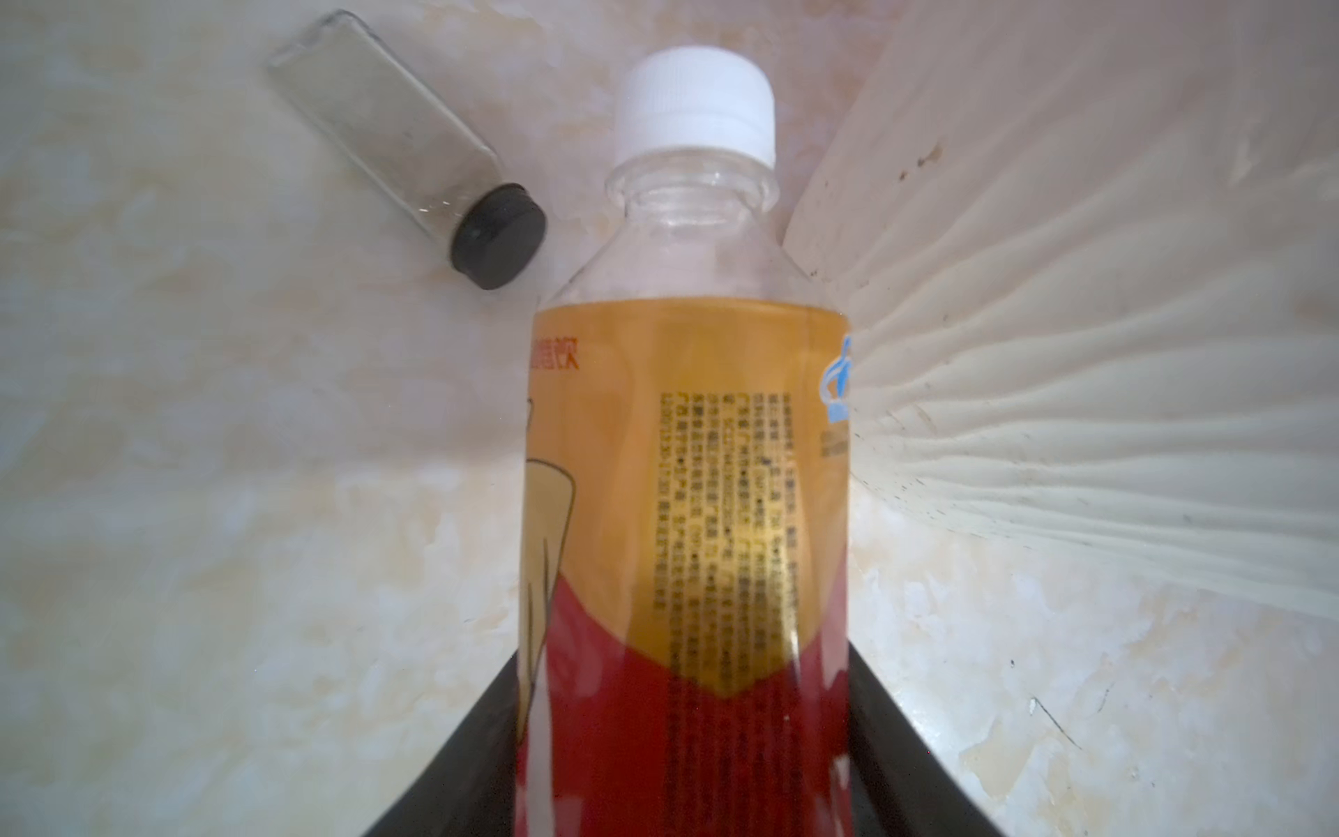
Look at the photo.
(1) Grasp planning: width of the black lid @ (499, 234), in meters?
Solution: 0.031 meters
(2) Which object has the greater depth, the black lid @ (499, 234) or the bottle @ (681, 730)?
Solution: the black lid
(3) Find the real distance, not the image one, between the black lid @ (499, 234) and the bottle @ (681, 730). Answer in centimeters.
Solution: 17.4 centimeters
